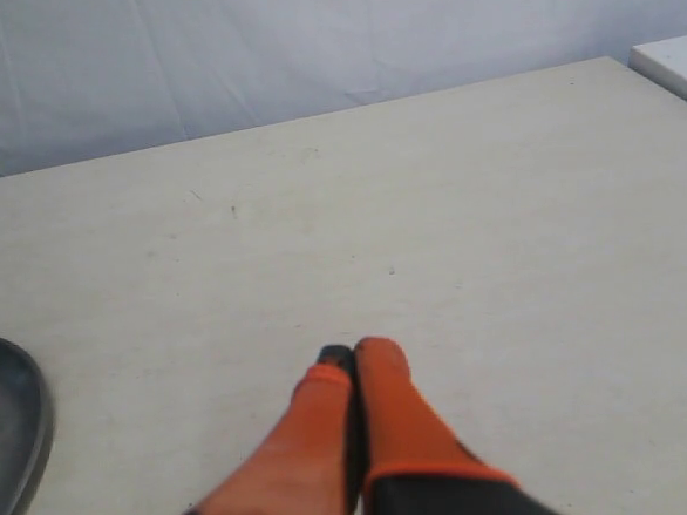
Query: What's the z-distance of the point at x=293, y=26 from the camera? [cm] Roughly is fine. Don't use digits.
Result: Sixty-two centimetres.
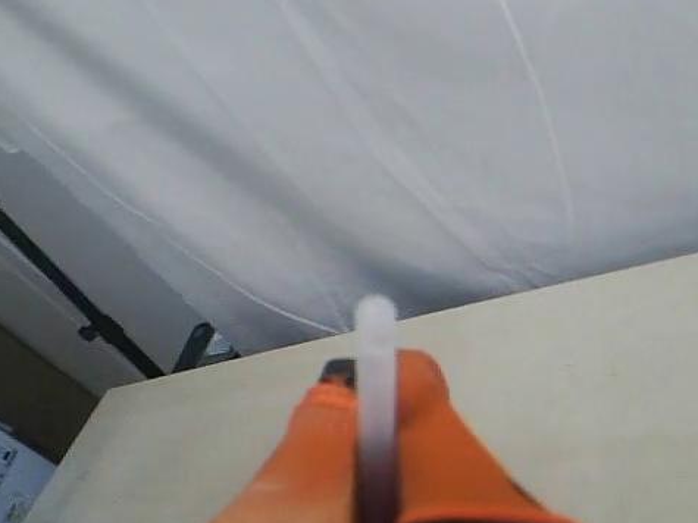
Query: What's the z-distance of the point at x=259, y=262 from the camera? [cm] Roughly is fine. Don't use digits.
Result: Seventy-nine centimetres.
